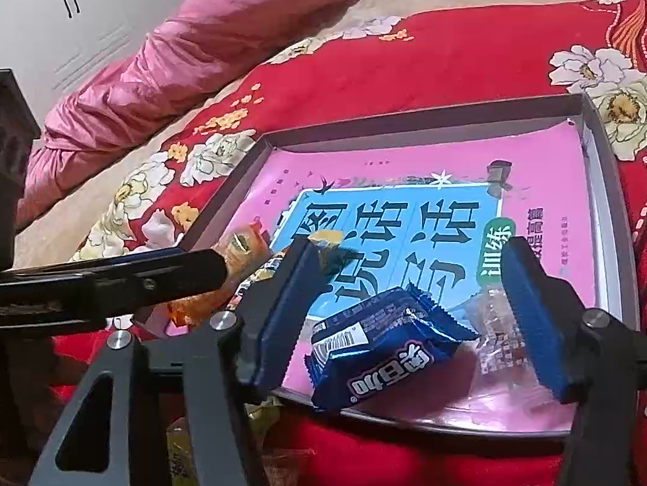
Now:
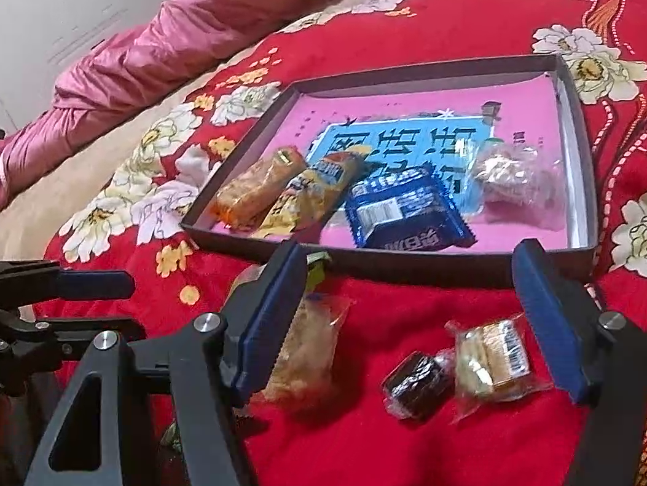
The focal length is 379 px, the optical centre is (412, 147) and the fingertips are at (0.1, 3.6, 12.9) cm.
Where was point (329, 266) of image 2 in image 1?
[284, 405]
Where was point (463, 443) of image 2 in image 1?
out of view
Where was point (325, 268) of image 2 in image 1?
[281, 409]
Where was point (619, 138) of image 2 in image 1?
out of view
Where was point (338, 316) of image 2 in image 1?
[294, 470]
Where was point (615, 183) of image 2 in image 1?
out of view
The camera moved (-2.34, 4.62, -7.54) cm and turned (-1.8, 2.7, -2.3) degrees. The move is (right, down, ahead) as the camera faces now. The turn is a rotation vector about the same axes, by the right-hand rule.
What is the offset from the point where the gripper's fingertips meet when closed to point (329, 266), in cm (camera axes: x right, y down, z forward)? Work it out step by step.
In image 1: (284, 405)
Lens distortion: too large to triangulate
Depth by eye ≈ 22.2 cm
Right of the camera ≈ -5.1 cm
Down from the camera ≈ 7.4 cm
Offset = (right, down, depth) - fingertips = (-5.1, 7.4, 22.2) - (0.1, 3.6, 12.9) = (-5.2, 3.8, 9.3) cm
Would closing now pinch that exact spot? no
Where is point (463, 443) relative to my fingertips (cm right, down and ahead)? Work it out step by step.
In image 1: out of view, so can't triangulate
Depth by eye ≈ 13.5 cm
Right of the camera ≈ 2.4 cm
Down from the camera ≈ 13.8 cm
Offset = (right, down, depth) - fingertips = (2.4, 13.8, 13.5) - (0.1, 3.6, 12.9) = (2.3, 10.2, 0.6) cm
Would closing now pinch that exact spot? no
